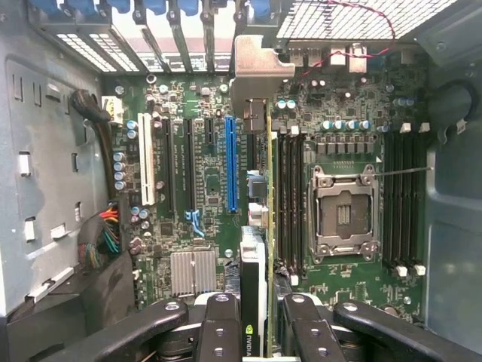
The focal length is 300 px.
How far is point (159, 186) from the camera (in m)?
0.283
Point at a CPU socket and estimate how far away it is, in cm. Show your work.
Position in the image: (342, 207)
Edges: (342, 175), (344, 254)
Size in the image = √((344 - 342)² + (254 - 175)²) = 79 px
Physical size ≈ 8.3 cm
Depth = focal length · physical size / size in the image = 300 · 8.3 / 79 = 31.5 cm
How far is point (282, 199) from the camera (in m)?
0.300
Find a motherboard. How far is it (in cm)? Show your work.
Position in the image: (349, 131)
Edges: (116, 186), (422, 186)
Size in the image = 422 - 116 = 306 px
Physical size ≈ 31.4 cm
Depth = focal length · physical size / size in the image = 300 · 31.4 / 306 = 30.8 cm
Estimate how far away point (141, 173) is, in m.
0.279
